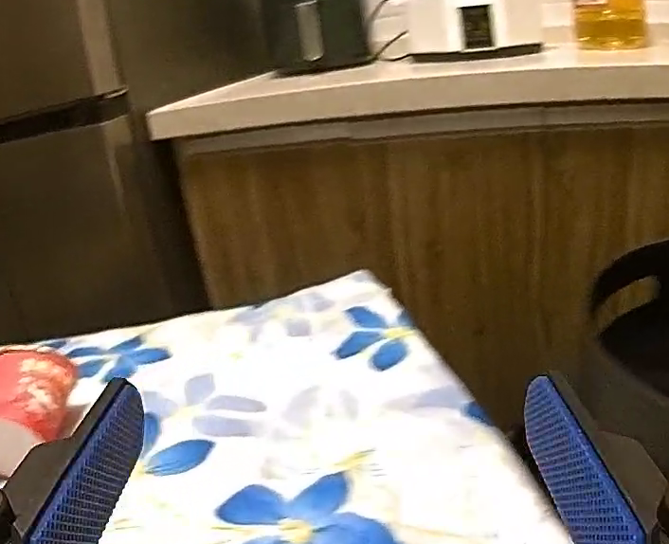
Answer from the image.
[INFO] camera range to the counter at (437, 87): 0.783m.
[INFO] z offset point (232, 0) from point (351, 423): 0.824m.
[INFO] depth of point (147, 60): 0.914m.
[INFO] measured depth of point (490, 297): 0.911m.
